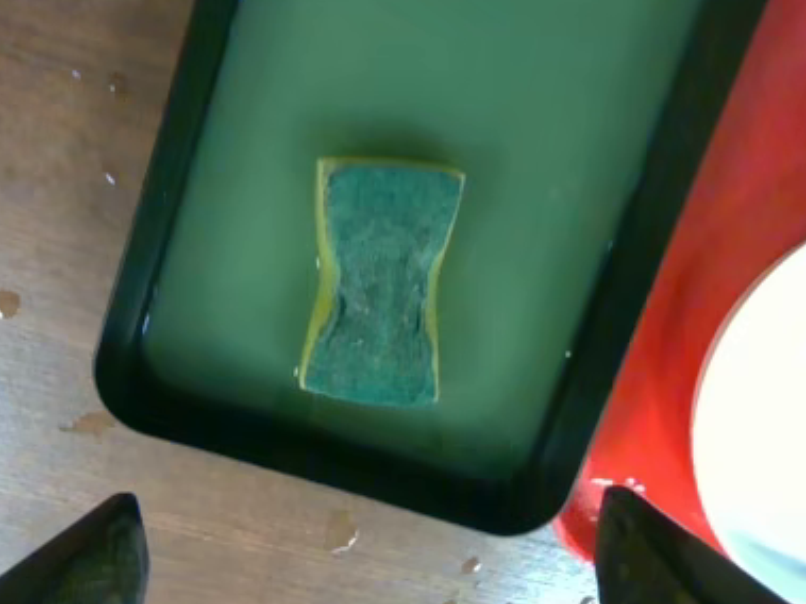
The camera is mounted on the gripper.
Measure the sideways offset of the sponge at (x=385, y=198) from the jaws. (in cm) Right: 0.4 cm.
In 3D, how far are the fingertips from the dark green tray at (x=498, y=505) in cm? Around 21.1 cm.
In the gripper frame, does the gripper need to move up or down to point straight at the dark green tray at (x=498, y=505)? Down.
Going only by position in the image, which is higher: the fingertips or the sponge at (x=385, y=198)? The sponge at (x=385, y=198).
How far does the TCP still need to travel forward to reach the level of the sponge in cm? Around 17.4 cm.
